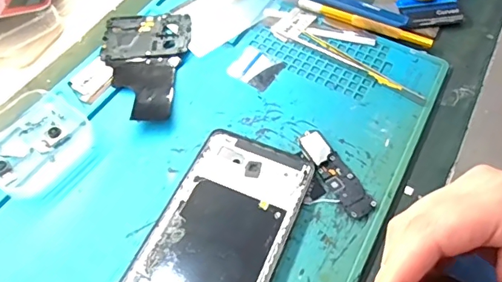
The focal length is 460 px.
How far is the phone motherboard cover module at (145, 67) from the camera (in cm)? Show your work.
Endpoints: (145, 15), (145, 121)
Real size ≈ 8.1 cm
Apparent size = 121 − 15 = 106 px
Distance from the camera = focal length × real size ÷ apparent size = 460 × 8.1 ÷ 106 = 35.2 cm
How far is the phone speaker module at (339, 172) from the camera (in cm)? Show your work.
Endpoints: (299, 137), (365, 217)
Real size ≈ 6.7 cm
Apparent size = √((365 − 299)² + (217 − 137)²) = 104 px
Distance from the camera = focal length × real size ÷ apparent size = 460 × 6.7 ÷ 104 = 29.6 cm
